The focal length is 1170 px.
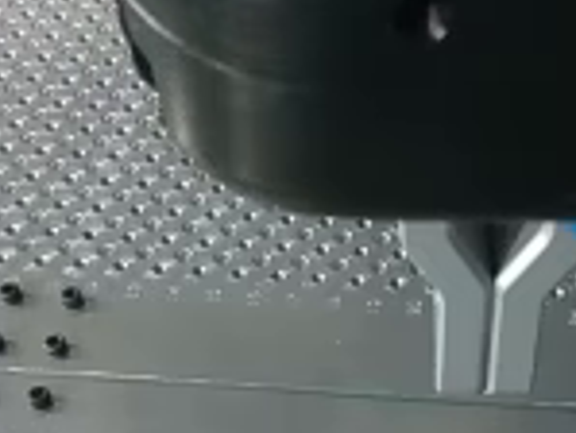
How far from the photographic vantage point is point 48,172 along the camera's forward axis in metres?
0.653

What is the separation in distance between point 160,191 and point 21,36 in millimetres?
165

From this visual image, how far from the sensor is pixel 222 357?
55.7cm

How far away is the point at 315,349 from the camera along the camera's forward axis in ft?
1.827

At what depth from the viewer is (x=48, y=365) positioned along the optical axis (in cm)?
55.9

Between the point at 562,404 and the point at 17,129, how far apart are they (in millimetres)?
341

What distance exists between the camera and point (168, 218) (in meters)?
0.625

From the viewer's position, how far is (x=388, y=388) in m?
0.539

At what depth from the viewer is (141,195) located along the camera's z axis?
2.089ft

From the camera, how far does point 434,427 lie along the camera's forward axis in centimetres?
52.2

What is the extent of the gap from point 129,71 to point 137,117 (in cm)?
4.3

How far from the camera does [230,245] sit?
60.8cm

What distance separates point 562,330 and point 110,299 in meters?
0.222

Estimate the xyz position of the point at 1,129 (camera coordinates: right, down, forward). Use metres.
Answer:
(-0.158, -0.047, 0.678)

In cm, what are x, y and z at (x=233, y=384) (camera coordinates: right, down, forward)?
(-2.5, 7.8, 54.4)

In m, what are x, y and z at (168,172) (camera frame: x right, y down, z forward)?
(-0.064, -0.024, 0.650)
